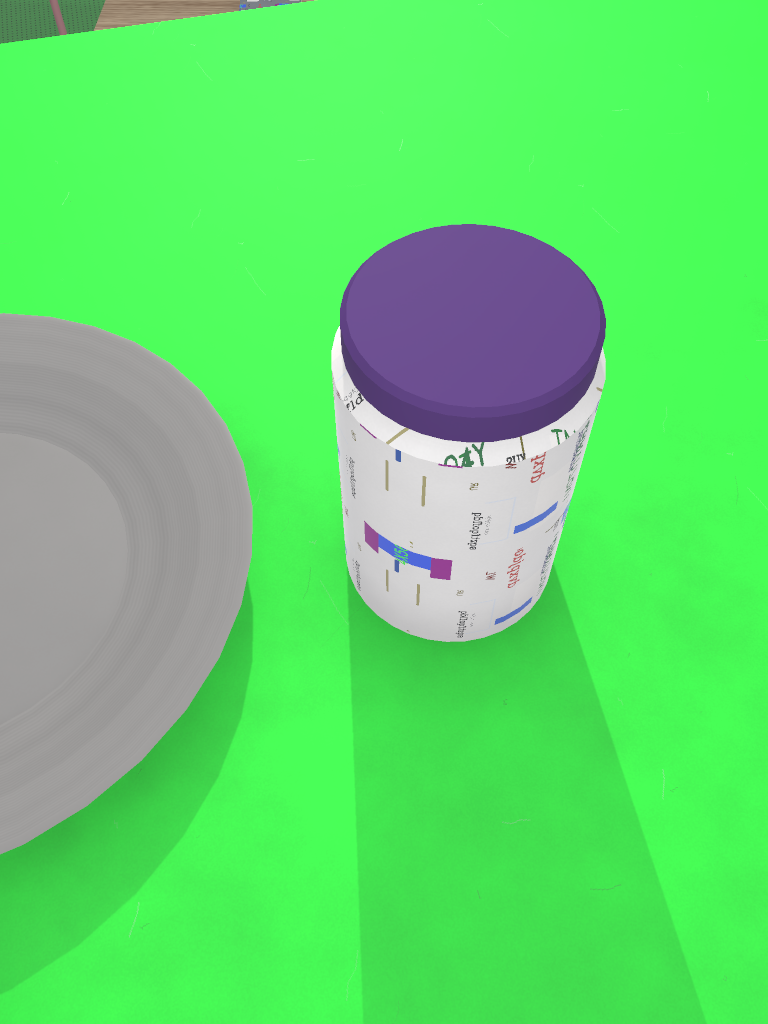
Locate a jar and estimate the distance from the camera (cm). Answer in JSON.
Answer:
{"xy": [462, 423], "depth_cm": 25.8}

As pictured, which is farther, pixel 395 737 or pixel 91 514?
pixel 91 514

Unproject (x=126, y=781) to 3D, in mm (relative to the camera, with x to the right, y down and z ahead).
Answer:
(-93, 97, 342)

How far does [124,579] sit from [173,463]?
54 millimetres

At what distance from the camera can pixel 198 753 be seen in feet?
1.139

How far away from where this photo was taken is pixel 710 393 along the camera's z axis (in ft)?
1.443

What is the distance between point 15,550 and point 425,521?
0.626 ft

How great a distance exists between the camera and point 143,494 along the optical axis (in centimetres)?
40.1

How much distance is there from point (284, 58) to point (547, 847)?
1.613ft

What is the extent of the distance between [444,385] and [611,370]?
0.213 m

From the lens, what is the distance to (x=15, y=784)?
1.072 feet

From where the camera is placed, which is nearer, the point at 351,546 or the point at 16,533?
the point at 351,546

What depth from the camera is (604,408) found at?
1.428ft

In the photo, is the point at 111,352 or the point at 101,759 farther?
the point at 111,352

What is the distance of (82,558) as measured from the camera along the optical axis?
0.388 metres

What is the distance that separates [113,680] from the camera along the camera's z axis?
353 millimetres

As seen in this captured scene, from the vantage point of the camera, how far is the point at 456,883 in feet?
1.057

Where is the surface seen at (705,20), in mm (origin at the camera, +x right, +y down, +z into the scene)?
(208, -317, 610)
